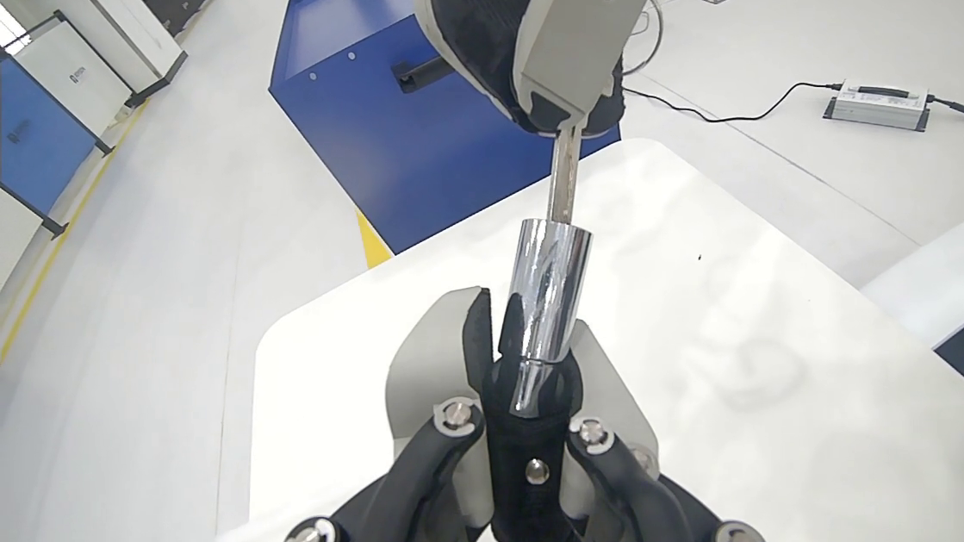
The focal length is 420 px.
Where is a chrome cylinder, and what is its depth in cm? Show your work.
Position in the image: (553, 251)
Endpoints: (521, 416), (558, 222)
Size in the image = √((558 − 521)² + (416 − 222)²) = 197 px
Real size ≈ 5.0 cm
Depth = focal length × real size ÷ size in the image = 420 × 5.0 ÷ 197 = 10.7 cm
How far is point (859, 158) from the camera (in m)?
1.205
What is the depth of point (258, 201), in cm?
212.4
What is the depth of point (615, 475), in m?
0.082
